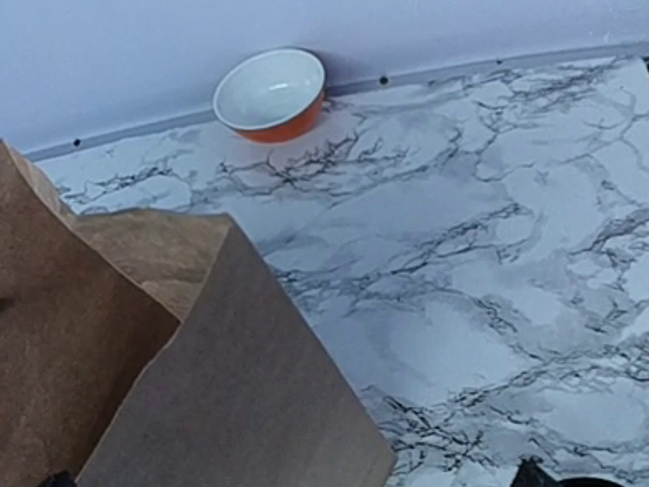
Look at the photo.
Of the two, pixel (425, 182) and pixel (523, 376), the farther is pixel (425, 182).
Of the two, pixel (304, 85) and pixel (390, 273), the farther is pixel (304, 85).
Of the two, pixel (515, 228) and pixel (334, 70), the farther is pixel (334, 70).
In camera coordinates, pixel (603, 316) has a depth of 16.0 inches.
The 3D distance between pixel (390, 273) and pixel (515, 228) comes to 4.4 inches.
